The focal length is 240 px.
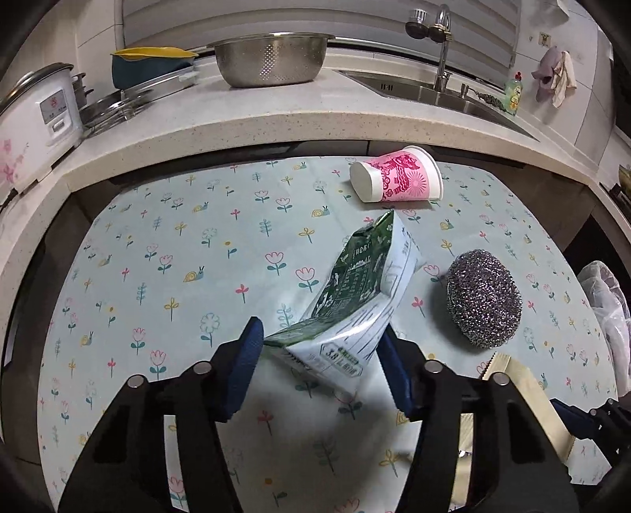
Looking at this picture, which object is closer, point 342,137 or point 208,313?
point 208,313

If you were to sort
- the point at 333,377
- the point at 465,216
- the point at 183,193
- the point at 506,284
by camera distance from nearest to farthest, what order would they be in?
1. the point at 333,377
2. the point at 506,284
3. the point at 465,216
4. the point at 183,193

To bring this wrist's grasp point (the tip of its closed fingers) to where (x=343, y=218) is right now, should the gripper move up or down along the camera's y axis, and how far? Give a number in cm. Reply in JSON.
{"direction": "up", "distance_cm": 7.2}

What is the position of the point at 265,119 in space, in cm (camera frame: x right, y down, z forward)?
(-6.3, -16.7, 25.9)

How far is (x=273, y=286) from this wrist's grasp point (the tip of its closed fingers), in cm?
6.4

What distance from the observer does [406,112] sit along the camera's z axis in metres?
0.296

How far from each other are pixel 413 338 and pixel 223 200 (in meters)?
0.234

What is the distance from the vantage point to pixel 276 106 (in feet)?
0.914

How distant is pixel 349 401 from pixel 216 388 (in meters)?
0.092

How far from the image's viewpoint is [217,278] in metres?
0.188

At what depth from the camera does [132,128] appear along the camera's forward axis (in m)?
0.282

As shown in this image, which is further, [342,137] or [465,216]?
[342,137]

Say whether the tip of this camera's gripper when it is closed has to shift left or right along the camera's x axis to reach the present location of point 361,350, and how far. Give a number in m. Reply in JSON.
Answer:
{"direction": "right", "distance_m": 0.020}

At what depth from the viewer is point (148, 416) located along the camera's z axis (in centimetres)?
5.0

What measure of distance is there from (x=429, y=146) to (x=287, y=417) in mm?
390

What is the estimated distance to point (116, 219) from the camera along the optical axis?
0.794ft

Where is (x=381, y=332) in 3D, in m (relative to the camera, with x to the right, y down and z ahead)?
(0.029, 0.034, 0.101)

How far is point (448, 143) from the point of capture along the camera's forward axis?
31.7cm

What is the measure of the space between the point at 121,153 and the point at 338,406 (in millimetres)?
379

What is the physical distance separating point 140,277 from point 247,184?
6.36 inches

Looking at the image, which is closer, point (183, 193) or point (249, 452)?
point (249, 452)

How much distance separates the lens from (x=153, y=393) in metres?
0.063

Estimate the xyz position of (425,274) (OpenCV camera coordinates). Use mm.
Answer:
(93, 16, 192)

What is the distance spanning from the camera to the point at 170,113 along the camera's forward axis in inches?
12.03

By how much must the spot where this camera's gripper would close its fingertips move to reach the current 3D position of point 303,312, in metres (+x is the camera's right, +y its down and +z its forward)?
(-0.009, 0.006, 0.040)

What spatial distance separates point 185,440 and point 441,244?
0.792ft

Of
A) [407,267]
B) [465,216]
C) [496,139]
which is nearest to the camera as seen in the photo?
[407,267]
